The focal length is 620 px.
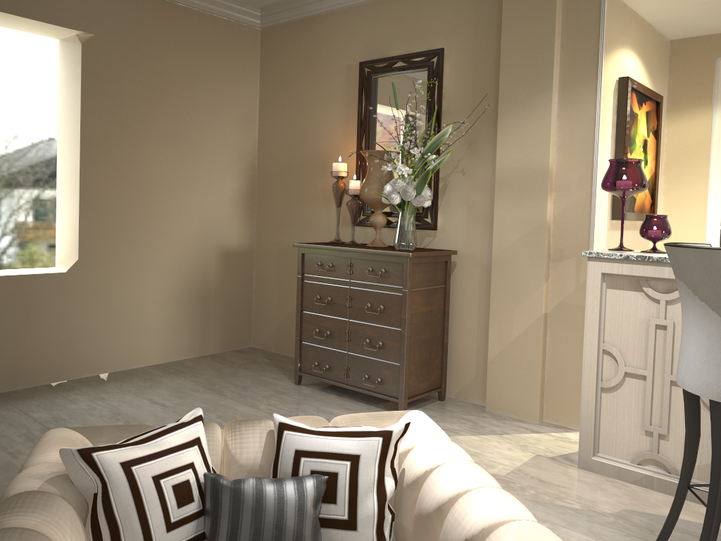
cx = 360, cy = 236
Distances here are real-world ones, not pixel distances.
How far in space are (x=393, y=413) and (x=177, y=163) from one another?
297cm

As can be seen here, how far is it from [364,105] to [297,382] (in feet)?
5.50

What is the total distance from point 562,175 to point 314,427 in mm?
2156

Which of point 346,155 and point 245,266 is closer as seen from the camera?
point 346,155

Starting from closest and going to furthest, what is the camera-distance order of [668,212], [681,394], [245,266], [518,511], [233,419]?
[518,511]
[681,394]
[233,419]
[668,212]
[245,266]

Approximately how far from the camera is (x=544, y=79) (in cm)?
298

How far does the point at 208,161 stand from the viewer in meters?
4.13

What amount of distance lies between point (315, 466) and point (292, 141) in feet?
10.7

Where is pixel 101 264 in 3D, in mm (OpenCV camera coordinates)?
(-1497, 159, 3608)

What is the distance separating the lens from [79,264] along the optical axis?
351 centimetres

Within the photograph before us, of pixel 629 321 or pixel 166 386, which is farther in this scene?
pixel 166 386

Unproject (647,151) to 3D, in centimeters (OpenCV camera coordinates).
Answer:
(153, -46, 332)

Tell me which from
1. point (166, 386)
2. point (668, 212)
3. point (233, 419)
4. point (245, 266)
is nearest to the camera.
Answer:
point (233, 419)

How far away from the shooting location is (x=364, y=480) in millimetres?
1133

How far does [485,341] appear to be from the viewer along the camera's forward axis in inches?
129

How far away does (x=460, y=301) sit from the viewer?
3363mm

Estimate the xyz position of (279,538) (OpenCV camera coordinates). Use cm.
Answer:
(-13, 50, 103)

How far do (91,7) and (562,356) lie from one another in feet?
10.3

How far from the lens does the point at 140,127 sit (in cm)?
375

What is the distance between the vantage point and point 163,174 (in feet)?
12.7

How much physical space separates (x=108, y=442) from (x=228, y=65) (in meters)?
3.42

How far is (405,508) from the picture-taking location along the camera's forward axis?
117cm
